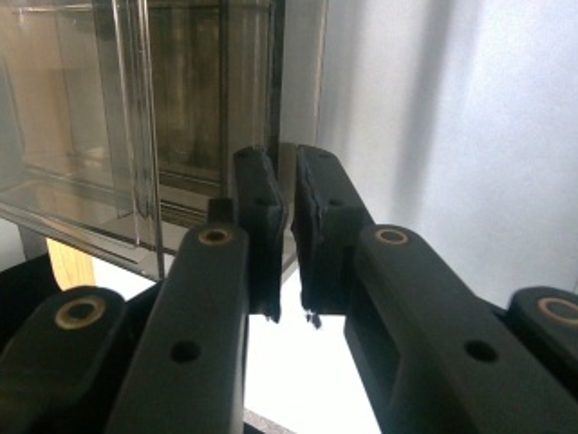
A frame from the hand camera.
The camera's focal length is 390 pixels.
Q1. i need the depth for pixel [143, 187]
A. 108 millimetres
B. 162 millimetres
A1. A

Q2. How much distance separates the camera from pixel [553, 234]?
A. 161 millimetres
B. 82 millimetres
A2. A

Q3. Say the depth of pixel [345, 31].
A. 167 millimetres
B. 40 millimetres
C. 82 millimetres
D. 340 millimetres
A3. A

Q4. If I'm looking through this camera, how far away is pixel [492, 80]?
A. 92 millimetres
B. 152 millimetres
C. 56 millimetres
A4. B

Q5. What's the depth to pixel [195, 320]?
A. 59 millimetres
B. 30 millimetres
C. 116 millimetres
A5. A

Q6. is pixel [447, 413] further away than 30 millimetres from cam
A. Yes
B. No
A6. A

